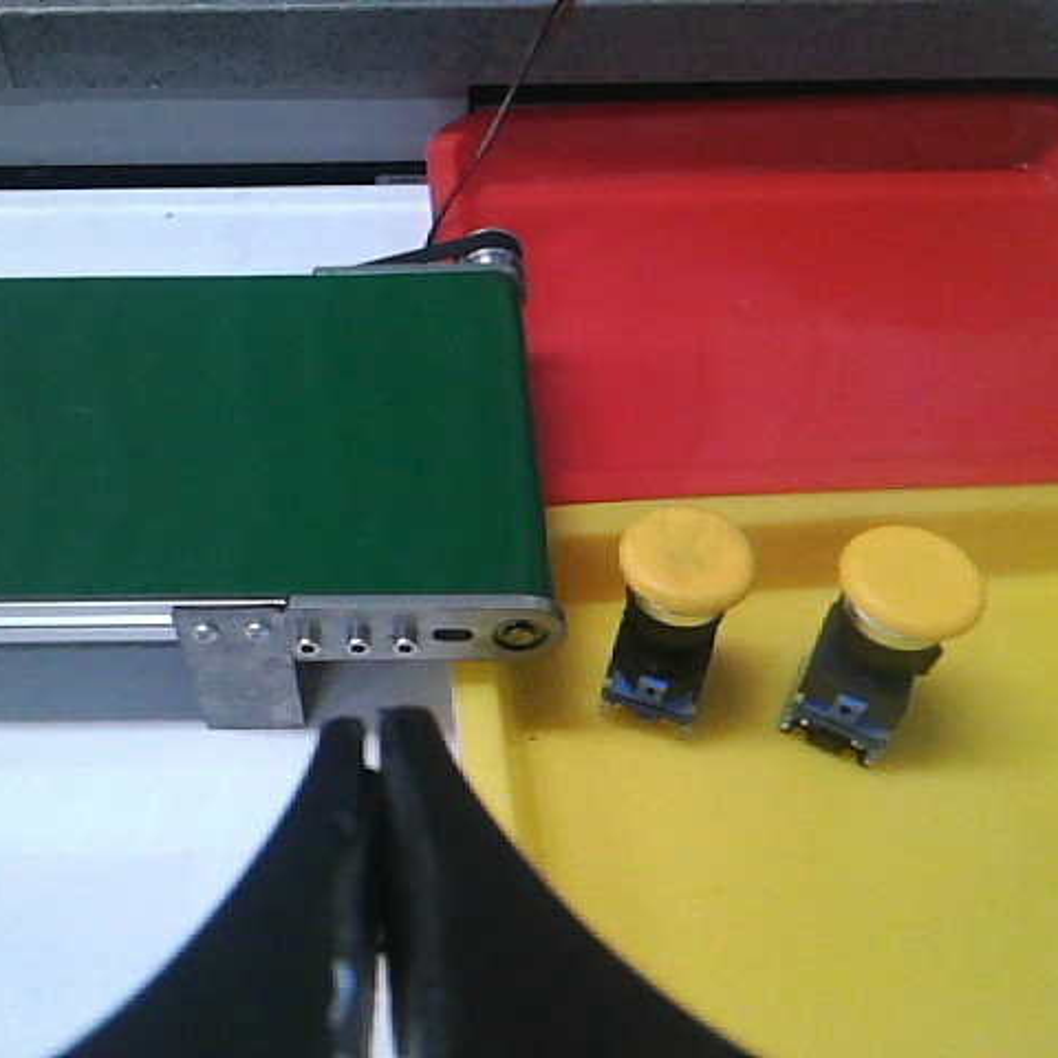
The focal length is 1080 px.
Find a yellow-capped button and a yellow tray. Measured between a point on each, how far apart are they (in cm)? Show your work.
Yellow-capped button: pixel (686, 560), depth ≈ 30.8 cm
Yellow tray: pixel (827, 904), depth ≈ 31.9 cm
Offset in the image plane ≈ 10.9 cm
Depth offset = 31.9 - 30.8 = 1.1 cm
Straight-line distance = sqrt(offset in the image plane^2 + depth offset^2) = sqrt(10.9^2 + 1.1^2) = 11.0 cm
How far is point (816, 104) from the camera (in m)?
0.526
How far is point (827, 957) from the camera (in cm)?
30.9
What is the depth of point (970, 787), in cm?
34.1
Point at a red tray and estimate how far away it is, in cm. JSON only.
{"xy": [794, 296], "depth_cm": 49.6}
